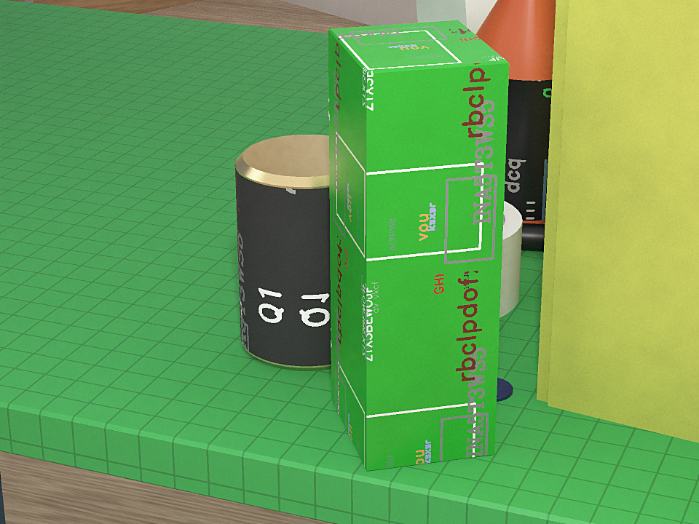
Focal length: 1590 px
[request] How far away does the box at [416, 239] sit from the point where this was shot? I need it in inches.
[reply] 27.9 inches.
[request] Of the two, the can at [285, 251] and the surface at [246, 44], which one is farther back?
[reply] The surface at [246, 44].
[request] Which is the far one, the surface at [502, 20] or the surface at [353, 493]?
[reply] The surface at [502, 20].
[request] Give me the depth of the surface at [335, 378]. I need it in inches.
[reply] 31.5 inches.
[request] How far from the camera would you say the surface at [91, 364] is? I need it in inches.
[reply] 33.7 inches.
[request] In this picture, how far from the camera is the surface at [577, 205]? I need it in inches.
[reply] 30.0 inches.
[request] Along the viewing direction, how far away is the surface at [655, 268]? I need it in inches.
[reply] 29.7 inches.
